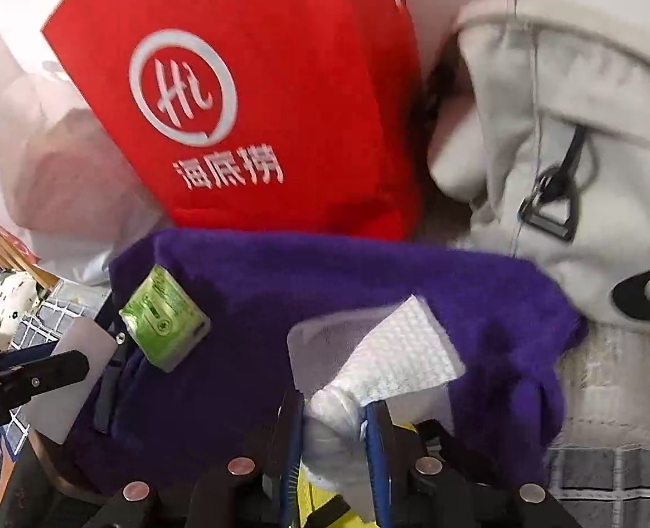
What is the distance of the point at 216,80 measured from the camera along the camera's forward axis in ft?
0.55

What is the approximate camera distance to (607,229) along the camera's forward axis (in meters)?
0.13

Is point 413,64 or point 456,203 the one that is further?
point 456,203

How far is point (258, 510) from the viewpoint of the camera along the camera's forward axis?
5.9cm

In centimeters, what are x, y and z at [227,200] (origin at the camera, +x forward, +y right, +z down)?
(25.0, -7.3, -4.9)

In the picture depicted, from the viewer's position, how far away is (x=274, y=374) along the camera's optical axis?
8.11 inches

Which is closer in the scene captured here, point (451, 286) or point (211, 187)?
point (451, 286)

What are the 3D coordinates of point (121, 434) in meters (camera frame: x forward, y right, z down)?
(0.205, -0.158, 0.123)

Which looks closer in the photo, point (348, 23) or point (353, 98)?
point (348, 23)

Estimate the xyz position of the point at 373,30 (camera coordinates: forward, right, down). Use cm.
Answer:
(14.5, 2.4, -12.1)

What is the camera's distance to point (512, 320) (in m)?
0.16

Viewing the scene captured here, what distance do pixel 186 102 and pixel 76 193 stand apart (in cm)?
17.2

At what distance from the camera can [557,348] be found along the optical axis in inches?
5.12

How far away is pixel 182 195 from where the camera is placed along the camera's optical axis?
271mm

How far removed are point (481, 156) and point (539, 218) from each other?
0.159 feet

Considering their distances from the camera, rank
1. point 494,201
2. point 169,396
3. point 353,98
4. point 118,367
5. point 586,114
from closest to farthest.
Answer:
point 586,114, point 353,98, point 494,201, point 169,396, point 118,367

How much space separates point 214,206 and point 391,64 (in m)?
0.17

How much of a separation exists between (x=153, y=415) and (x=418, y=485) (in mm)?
214

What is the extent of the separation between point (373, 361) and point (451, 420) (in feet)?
0.23

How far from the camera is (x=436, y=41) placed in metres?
0.20

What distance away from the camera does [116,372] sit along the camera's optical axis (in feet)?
0.78

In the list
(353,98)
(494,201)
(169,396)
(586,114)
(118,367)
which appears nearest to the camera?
(586,114)

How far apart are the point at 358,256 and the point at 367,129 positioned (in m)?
0.08
